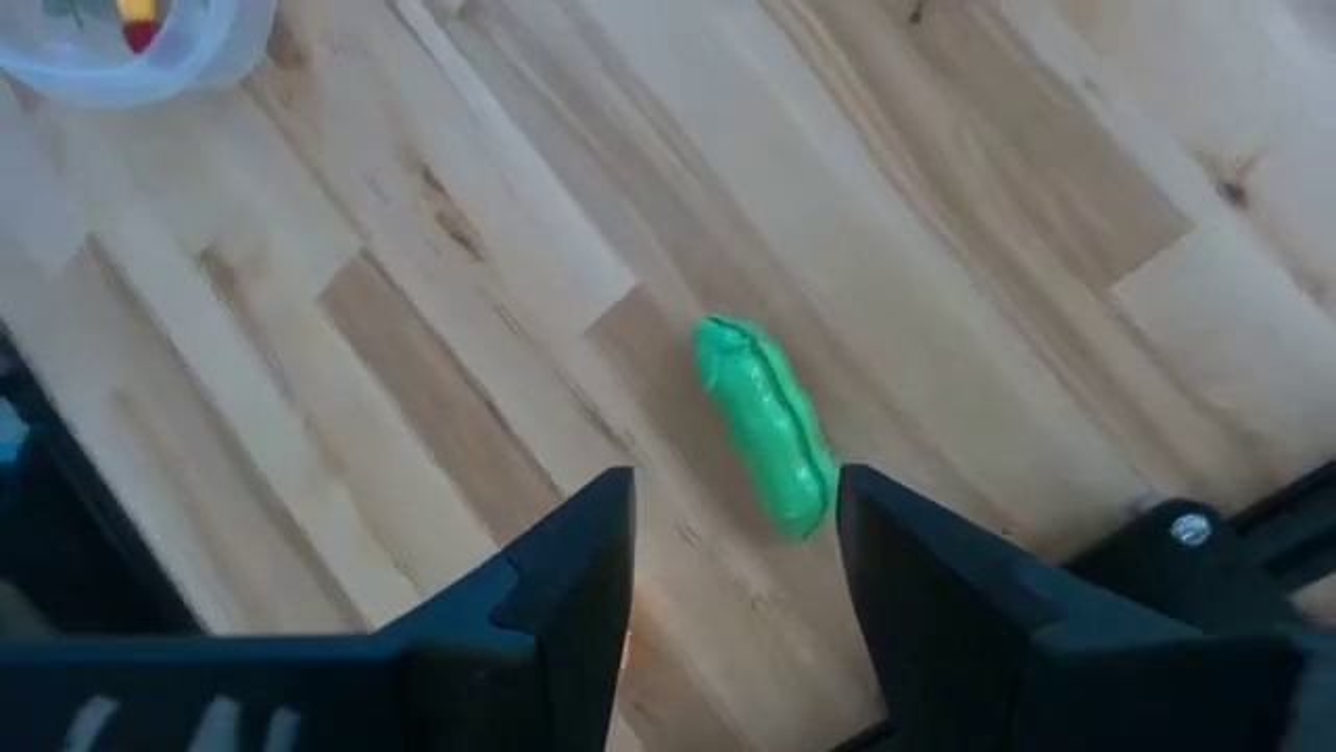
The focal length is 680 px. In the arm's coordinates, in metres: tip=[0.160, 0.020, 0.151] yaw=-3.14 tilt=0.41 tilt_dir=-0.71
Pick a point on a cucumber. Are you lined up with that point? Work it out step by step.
Cucumber: pixel (762, 427)
Where the gripper would land: (841, 390)
Gap right in the image ≈ -0.026 m
Gap up in the image ≈ -0.012 m
Image right, in the arm's axes = (cos(yaw), sin(yaw)) = (cos(-3.14), sin(-3.14)) = (-1.000, -0.002)
Image up, in the arm's axes = (-sin(yaw), cos(yaw)) = (0.002, -1.000)
Move = gap right × image right + gap up × image up = -0.026 × (-1.000, -0.002) + (-0.012) × (0.002, -1.000) = (0.026, 0.012) m
Goal = tip + move = (0.160, 0.020) + (0.026, 0.012) = (0.186, 0.032) m
Length of the move = √(0.026² + 0.012²) = 0.029 m
Lined up (within 0.02 m)? 0.029 ≥ 0.02, so no
